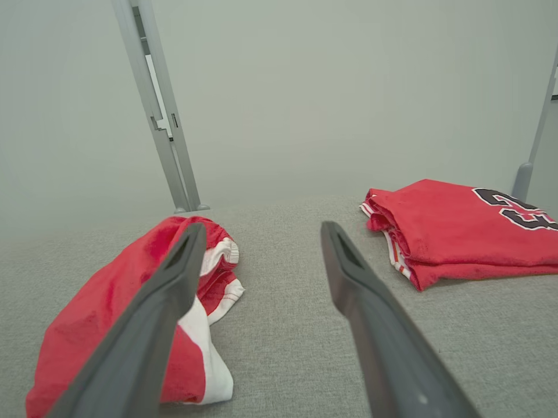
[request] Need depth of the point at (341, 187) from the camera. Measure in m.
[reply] Around 0.835 m
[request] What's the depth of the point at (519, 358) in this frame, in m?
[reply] Around 0.220 m
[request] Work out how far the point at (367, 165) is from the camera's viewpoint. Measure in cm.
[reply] Around 81.5 cm
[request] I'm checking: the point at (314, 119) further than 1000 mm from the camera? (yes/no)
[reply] No
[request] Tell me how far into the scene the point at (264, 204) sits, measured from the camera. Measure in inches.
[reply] Around 19.4 in
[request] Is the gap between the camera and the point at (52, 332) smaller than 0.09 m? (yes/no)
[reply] No
